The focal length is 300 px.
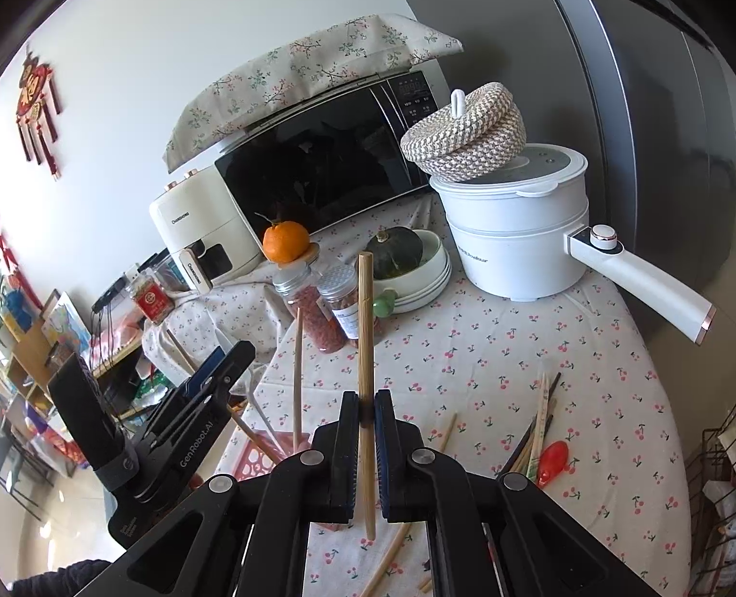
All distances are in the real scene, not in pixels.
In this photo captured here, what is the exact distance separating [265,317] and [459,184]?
527mm

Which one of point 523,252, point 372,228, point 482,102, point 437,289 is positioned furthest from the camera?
point 372,228

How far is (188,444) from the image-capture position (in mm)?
127

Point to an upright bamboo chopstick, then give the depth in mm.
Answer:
(366,342), 124 mm

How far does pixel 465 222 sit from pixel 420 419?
0.832ft

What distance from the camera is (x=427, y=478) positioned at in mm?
68

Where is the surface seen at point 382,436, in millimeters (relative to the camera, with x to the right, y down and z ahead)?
(5, 44, 88)

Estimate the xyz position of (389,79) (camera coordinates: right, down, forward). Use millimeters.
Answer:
(41, -421, 452)

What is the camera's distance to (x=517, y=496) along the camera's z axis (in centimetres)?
5.5

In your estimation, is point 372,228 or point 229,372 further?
point 372,228

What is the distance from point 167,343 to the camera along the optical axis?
26.67 inches

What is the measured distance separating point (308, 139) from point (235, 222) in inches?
10.96

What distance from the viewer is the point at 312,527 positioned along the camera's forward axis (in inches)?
9.67

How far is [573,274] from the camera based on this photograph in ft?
1.125

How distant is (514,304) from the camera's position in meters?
0.395

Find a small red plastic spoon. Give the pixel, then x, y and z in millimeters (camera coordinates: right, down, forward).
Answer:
(552,460), at (174, 147, 207)

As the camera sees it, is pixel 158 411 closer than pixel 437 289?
Yes

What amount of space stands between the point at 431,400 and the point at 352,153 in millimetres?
463

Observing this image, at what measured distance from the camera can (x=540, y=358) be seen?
0.310 m
